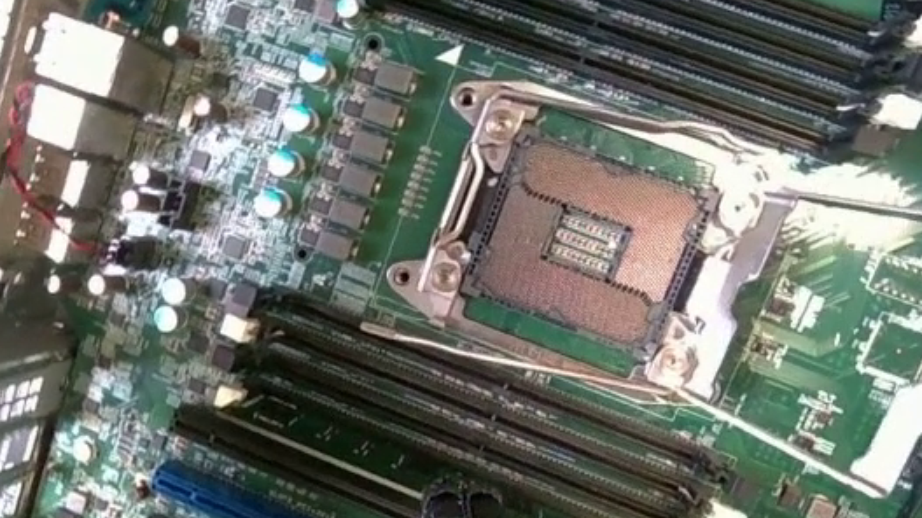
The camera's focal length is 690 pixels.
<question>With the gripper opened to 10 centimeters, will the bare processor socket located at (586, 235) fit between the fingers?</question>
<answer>yes</answer>
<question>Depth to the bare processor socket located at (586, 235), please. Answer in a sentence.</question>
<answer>The camera is separated from the bare processor socket located at (586, 235) by 20.2 centimeters.</answer>
